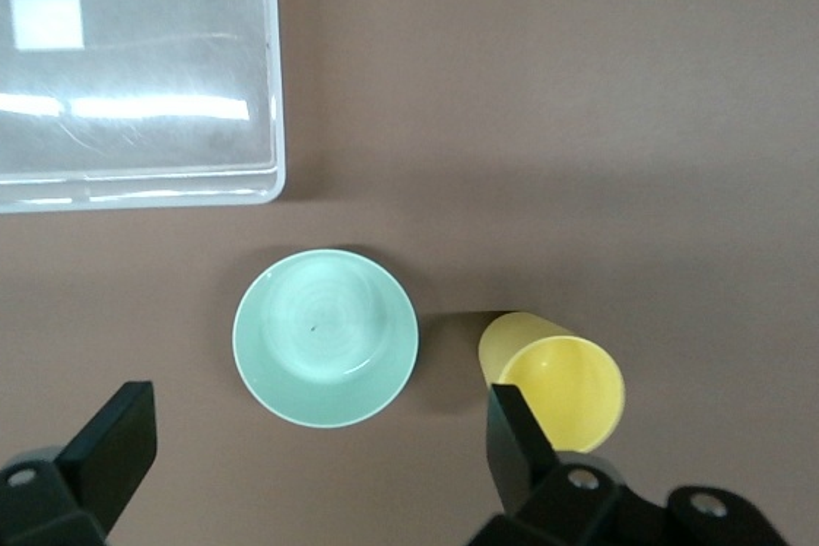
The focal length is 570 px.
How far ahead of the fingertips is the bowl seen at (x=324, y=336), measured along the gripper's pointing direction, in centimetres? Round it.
Along the gripper's pointing direction, the bowl seen at (x=324, y=336) lies ahead of the fingertips by 24 cm.
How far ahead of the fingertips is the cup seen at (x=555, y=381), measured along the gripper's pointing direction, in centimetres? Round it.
Along the gripper's pointing direction, the cup seen at (x=555, y=381) lies ahead of the fingertips by 22 cm.
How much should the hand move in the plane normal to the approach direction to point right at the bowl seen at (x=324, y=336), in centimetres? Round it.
The sideways and vertical offset from the gripper's axis to the bowl seen at (x=324, y=336) is 1 cm left and 5 cm down.
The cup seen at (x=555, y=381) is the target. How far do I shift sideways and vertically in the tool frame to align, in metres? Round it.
The sideways and vertical offset from the gripper's axis to the cup seen at (x=555, y=381) is 0.15 m right and 0.08 m down.
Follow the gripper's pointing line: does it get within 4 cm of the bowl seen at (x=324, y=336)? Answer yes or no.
no
